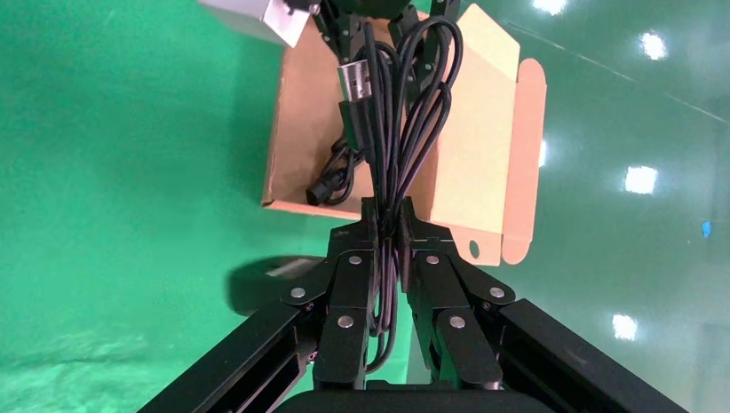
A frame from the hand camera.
the box at (297, 106) camera distance (cm) = 41
excess range of the surface at (511, 121) relative to the surface at (65, 357) (cm) = 19
viewer distance to the surface at (578, 99) (cm) = 59
the surface at (65, 357) → the surface at (226, 117) length (cm) = 26
